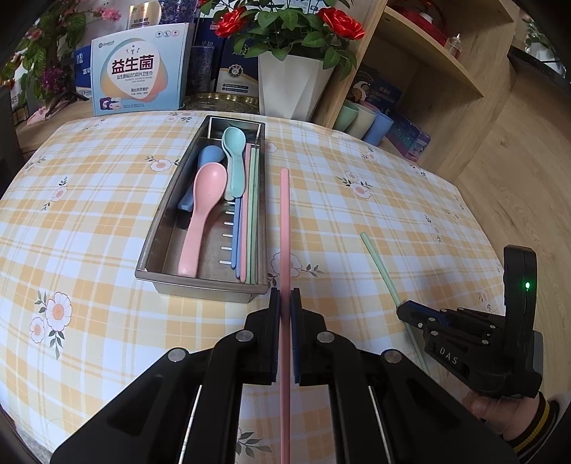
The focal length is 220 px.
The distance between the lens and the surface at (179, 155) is twenty-eight centimetres.
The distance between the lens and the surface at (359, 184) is thirty-six centimetres.
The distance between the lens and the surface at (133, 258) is seventeen centimetres.
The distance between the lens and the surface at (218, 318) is seventeen centimetres.
